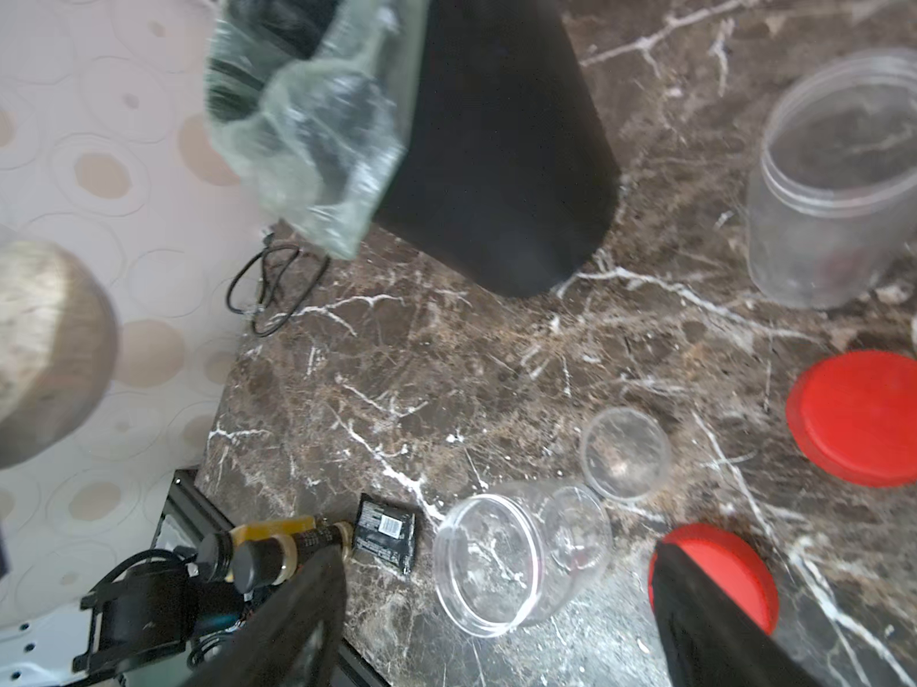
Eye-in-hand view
Question: The red lid at (872, 411): nearer than 48 cm to the end effector's fingertips?
Answer: yes

